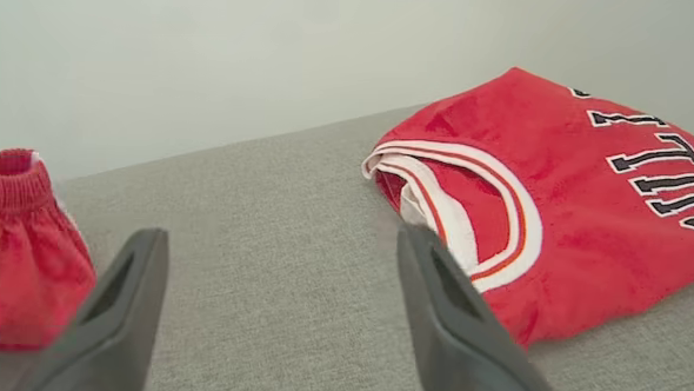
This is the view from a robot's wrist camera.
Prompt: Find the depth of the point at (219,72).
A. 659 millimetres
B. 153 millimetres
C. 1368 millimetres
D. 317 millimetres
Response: A. 659 millimetres

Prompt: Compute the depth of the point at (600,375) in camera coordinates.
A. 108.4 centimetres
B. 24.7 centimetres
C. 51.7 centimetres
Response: B. 24.7 centimetres

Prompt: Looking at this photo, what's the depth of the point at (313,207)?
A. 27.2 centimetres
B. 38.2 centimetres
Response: B. 38.2 centimetres

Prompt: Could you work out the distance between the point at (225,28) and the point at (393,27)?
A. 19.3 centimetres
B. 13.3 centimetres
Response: A. 19.3 centimetres

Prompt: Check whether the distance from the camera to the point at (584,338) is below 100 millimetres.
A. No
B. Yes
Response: A. No

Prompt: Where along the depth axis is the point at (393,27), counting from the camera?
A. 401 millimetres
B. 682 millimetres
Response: B. 682 millimetres

